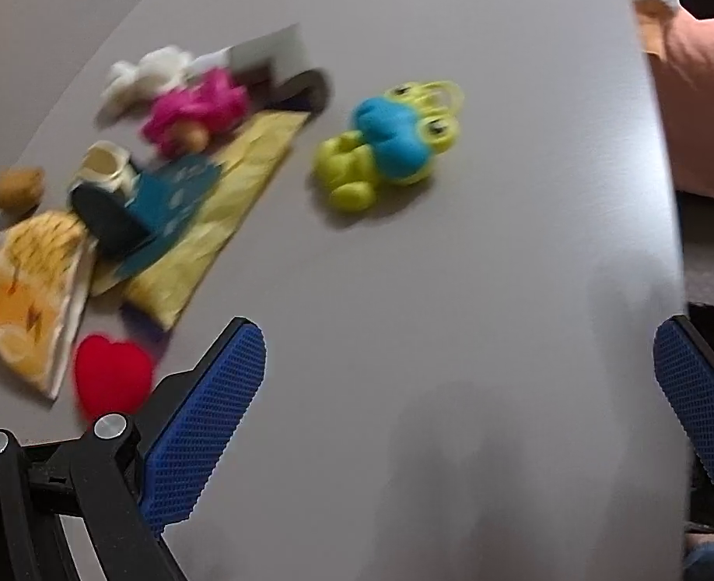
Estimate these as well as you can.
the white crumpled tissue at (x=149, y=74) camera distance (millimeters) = 299
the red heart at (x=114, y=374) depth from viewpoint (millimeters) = 206
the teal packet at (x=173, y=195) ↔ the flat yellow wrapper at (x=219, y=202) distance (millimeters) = 34
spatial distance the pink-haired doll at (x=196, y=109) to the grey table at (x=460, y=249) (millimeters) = 167
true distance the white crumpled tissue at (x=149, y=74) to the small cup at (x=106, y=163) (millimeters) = 115
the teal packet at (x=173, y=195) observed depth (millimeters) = 247
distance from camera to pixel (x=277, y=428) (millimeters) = 198
